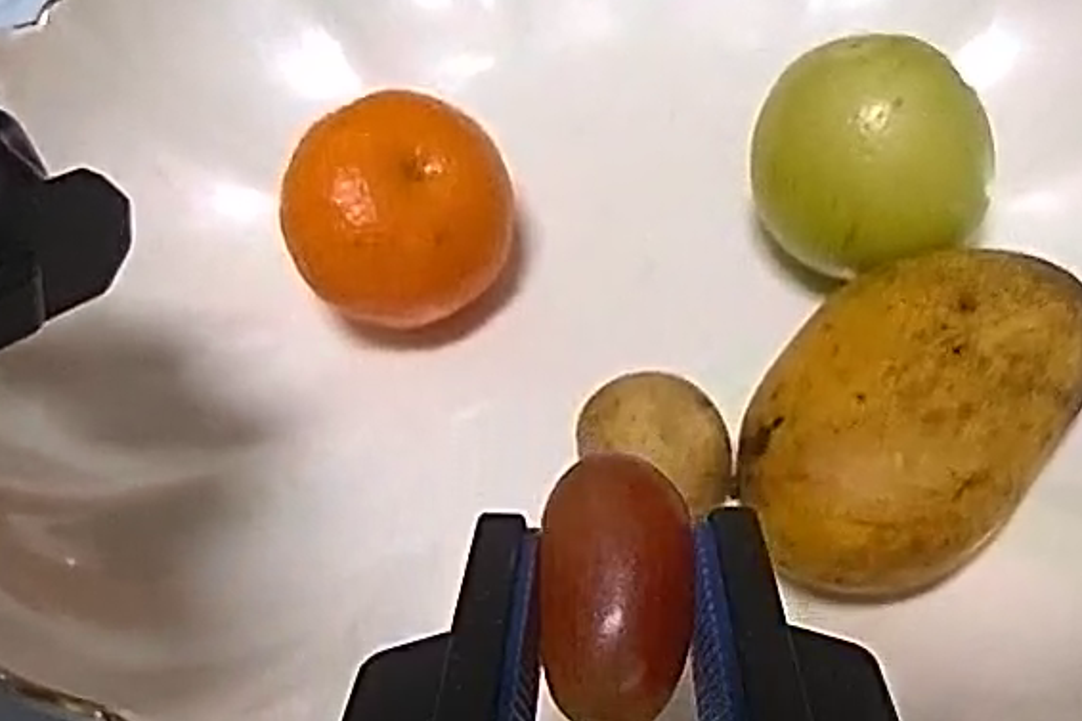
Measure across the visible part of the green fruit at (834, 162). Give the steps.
Actual size ≈ 4.7 cm
Endpoints: (751, 188), (987, 115)
Apparent size = √((987 - 751)² + (188 - 115)²) = 247 px
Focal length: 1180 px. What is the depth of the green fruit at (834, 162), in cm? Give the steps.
Depth = focal length × actual size / apparent size = 1180 × 4.7 / 247 = 22.5 cm
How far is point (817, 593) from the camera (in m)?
0.188
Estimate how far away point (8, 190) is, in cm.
14.9
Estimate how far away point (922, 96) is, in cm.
20.9
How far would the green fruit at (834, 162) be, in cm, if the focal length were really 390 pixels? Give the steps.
Depth = focal length × actual size / apparent size = 390 × 4.7 / 247 = 7.4 cm
